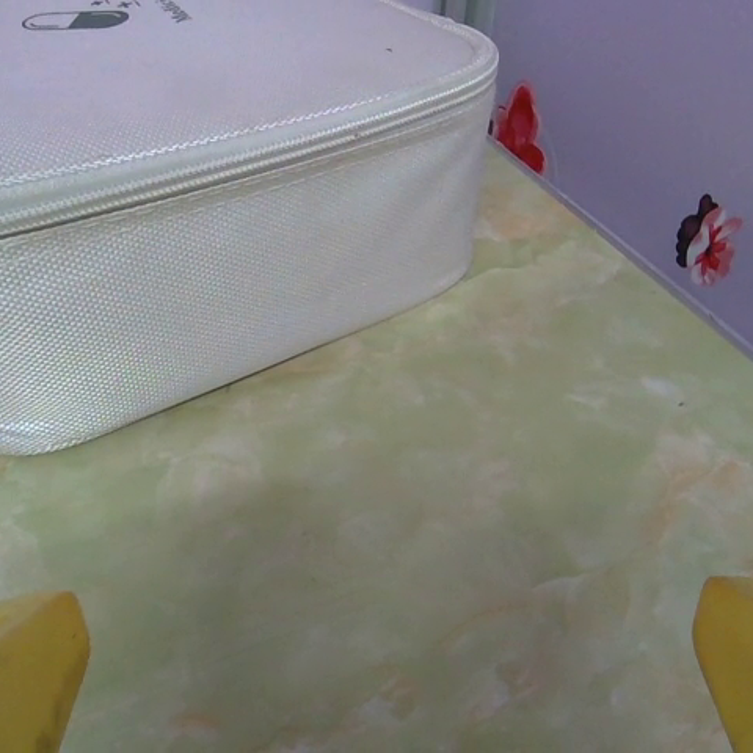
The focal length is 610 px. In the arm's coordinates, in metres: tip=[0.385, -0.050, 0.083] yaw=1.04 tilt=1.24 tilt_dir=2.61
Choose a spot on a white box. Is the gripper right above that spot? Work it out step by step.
White box: at (141, 200)
Where the gripper would land: (388, 751)
Offset right in the image ≈ -0.064 m
Offset up in the image ≈ 0.110 m
Image right, in the arm's axes = (cos(yaw), sin(yaw)) = (cos(1.04), sin(1.04)) = (0.506, 0.862)
Image up, in the arm's axes = (-sin(yaw), cos(yaw)) = (-0.862, 0.506)
Move = offset right × image right + offset up × image up = -0.064 × (0.506, 0.862) + 0.110 × (-0.862, 0.506) = (-0.127, 0.000) m
Target = tip + move = (0.385, -0.050) + (-0.127, 0.000) = (0.258, -0.050) m
Length of the move = √((-0.127)² + 0.000²) = 0.127 m
Lined up (within 0.02 m)? 0.127 ≥ 0.02, so no
